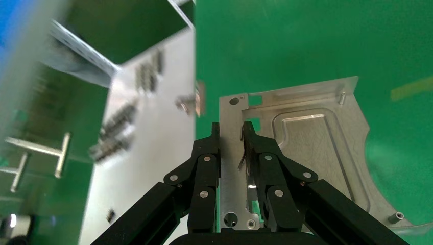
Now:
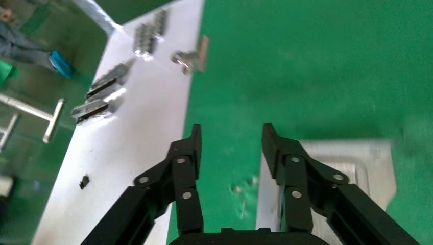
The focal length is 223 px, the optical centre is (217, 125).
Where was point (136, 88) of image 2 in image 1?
[145, 125]
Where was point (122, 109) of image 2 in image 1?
[134, 145]
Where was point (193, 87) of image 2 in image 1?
[196, 125]
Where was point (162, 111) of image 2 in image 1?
[171, 144]
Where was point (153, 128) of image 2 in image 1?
[165, 160]
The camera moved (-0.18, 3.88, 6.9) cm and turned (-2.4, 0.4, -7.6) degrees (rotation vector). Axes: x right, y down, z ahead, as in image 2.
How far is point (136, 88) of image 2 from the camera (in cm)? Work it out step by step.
Same point in image 1: (145, 125)
Lens distortion: small
Without the rotation = (145, 125) rotated by (2.4, -0.4, 7.6) degrees = (144, 106)
Disparity in y = 106 − 88 = 18 px
Pixels from centre = 106 − 125 = -19 px
Depth = (focal length × move down − pixels from centre × move ahead) ÷ disparity = (223 × 3.88 − (-19) × 6.9) ÷ 18 = (865.24 − (-131.1)) ÷ 18 = 996.34 ÷ 18 = 55.4 cm
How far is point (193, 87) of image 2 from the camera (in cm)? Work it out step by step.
Same point in image 1: (196, 125)
Lens distortion: small
Without the rotation = (196, 125) rotated by (2.4, -0.4, 7.6) degrees = (195, 113)
Disparity in y = 113 − 87 = 26 px
Pixels from centre = 113 − 125 = -12 px
Depth = (focal length × move down − pixels from centre × move ahead) ÷ disparity = (223 × 3.88 − (-12) × 6.9) ÷ 26 = (865.24 − (-82.8)) ÷ 26 = 948.04 ÷ 26 = 36.5 cm
